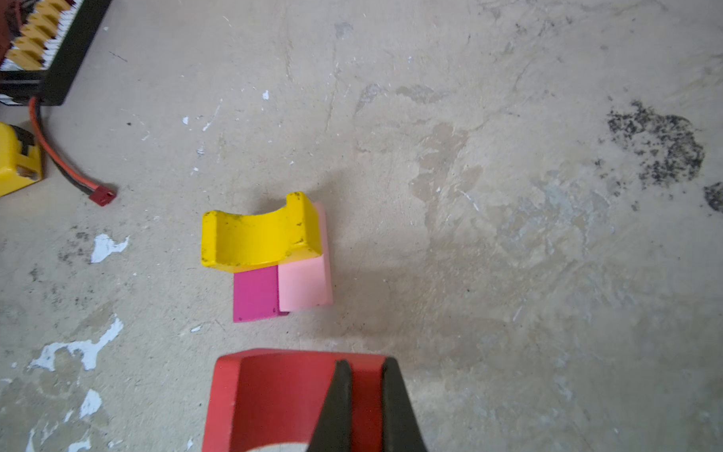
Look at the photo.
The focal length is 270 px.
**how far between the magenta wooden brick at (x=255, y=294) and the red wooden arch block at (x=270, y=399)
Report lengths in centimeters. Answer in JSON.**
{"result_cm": 7.0}

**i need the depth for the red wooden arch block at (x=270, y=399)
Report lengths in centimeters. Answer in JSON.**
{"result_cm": 10.0}

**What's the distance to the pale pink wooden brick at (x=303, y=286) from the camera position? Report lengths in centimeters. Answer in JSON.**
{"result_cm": 15.6}

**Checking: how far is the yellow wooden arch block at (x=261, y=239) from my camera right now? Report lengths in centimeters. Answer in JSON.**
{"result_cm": 15.4}

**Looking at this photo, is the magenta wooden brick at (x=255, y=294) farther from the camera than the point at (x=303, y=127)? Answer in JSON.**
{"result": false}

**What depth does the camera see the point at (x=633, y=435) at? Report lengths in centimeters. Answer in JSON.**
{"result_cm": 13.1}

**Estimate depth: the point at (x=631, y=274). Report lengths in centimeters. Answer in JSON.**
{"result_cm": 15.0}

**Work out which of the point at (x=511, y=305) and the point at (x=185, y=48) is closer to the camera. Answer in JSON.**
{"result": "point at (x=511, y=305)"}

